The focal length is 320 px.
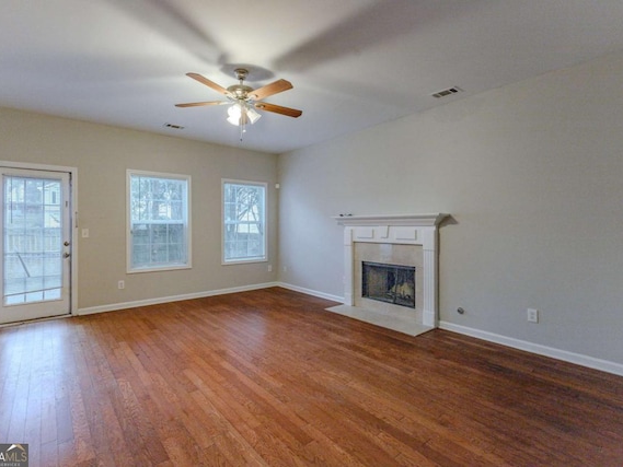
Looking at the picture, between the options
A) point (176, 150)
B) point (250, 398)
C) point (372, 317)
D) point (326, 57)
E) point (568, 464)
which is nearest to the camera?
point (568, 464)

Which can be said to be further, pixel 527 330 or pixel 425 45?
pixel 527 330

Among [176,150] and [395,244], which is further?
[176,150]

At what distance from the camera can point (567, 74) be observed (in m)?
2.88

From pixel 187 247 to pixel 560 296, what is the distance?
5023mm

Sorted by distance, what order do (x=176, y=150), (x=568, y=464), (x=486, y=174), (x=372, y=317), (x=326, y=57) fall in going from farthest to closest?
(x=176, y=150), (x=372, y=317), (x=486, y=174), (x=326, y=57), (x=568, y=464)

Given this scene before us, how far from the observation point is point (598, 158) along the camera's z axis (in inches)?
108

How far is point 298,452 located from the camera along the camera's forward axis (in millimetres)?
1742

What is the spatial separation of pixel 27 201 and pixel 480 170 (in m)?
5.56

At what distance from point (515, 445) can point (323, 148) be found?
15.1ft

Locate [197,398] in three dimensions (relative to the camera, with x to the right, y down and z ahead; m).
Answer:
(-0.82, 1.20, 2.28)

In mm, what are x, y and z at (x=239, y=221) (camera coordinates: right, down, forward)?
(-1394, -232, 6078)

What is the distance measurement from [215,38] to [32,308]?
4.16 m

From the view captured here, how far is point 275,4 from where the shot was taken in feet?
6.86

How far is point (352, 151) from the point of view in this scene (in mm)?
4951

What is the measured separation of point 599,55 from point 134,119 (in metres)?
5.13

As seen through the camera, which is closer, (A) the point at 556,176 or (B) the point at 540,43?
(B) the point at 540,43

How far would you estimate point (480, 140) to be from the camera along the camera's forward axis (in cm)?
349

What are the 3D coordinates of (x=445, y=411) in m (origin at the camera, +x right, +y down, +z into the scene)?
(0.90, 1.20, 2.13)

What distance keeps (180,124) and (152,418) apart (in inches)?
150

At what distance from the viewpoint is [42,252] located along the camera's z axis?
13.6 ft

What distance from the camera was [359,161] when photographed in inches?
191

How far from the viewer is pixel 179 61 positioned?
2.80 metres
